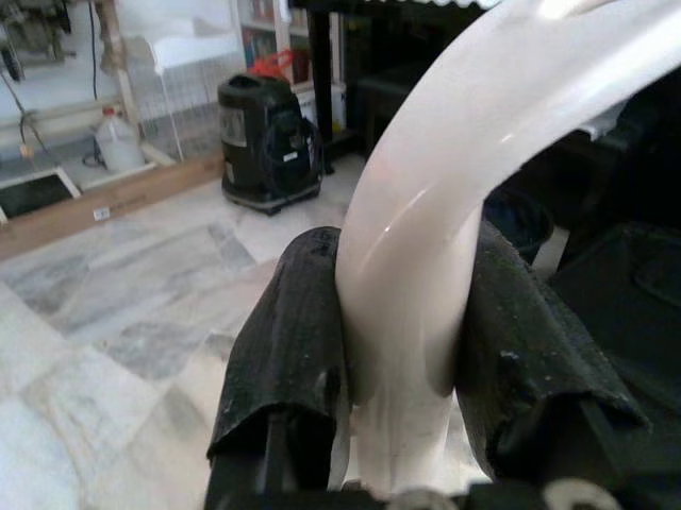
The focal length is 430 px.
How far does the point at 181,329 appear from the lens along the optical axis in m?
1.072

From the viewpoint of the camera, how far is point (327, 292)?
0.067 metres

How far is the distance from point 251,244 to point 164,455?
26.27 inches

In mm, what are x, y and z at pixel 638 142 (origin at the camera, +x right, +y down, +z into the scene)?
(615, -219, 888)

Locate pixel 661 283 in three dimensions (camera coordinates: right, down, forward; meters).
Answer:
(0.635, 0.069, 0.853)

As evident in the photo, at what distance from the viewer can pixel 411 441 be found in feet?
0.279

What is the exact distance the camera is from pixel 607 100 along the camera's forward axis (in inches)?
3.31

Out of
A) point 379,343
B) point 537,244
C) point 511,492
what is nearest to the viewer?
point 379,343

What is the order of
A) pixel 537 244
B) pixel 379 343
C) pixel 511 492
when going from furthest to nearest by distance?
pixel 537 244 → pixel 511 492 → pixel 379 343

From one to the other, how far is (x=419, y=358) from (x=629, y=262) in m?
1.015

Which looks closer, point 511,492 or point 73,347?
point 511,492

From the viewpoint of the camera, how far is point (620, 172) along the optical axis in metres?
0.919

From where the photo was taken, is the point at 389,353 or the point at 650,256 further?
the point at 650,256

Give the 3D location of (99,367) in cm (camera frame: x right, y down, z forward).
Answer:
(-55.9, 27.4, 98.7)

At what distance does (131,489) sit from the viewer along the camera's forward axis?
0.786m

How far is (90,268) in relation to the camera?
127.3 cm

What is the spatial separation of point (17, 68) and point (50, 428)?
1.030 m

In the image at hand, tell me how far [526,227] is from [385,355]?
96.8 cm

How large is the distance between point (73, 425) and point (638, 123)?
1.344 metres

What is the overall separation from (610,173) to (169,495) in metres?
1.085

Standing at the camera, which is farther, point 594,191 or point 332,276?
point 594,191

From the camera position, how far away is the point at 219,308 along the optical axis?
1130 millimetres

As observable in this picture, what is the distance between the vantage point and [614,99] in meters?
0.085
